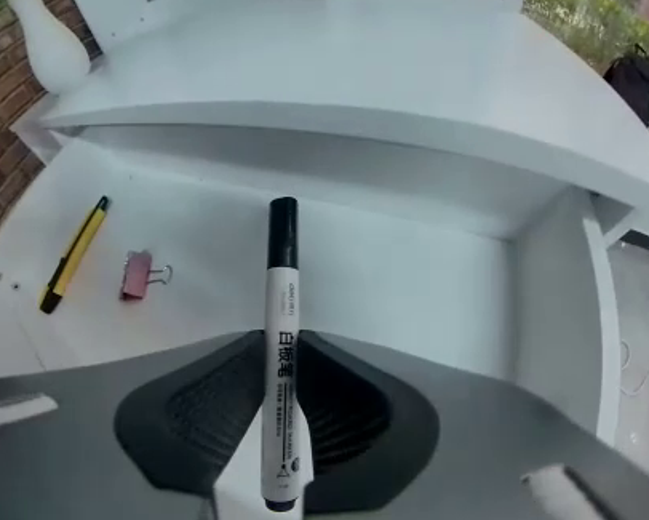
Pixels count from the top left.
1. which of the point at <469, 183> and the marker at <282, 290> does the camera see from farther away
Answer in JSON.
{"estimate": "point at <469, 183>"}
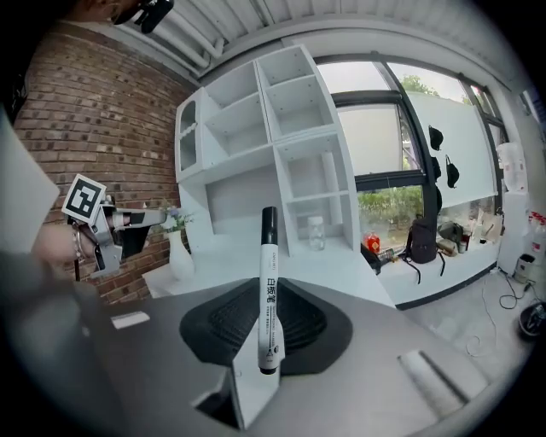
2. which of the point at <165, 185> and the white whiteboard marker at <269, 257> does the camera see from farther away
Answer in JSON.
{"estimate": "point at <165, 185>"}
